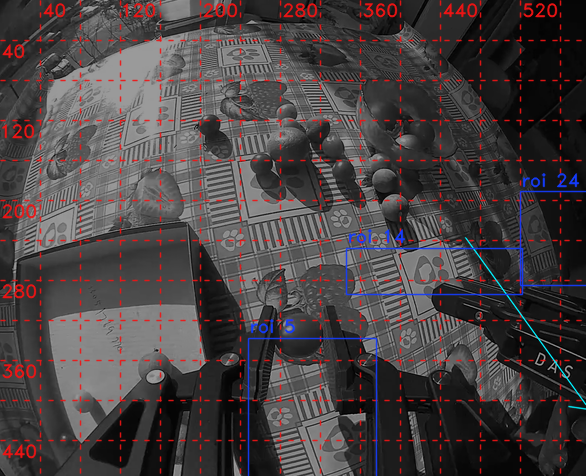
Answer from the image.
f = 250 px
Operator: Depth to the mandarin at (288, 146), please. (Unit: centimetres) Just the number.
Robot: 19.9
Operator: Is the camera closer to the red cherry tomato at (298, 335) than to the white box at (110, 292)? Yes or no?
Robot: Yes
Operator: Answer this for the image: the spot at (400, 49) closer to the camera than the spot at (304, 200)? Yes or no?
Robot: No
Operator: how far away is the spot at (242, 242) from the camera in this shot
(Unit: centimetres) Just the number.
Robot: 19.7
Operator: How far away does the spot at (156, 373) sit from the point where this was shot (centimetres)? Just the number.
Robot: 6.4
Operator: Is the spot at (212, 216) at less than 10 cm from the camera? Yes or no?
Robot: No
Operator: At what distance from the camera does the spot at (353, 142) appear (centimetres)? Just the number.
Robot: 25.2
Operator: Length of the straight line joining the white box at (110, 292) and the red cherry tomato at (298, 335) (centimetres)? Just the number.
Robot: 16.7
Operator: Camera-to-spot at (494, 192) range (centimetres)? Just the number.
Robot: 27.0
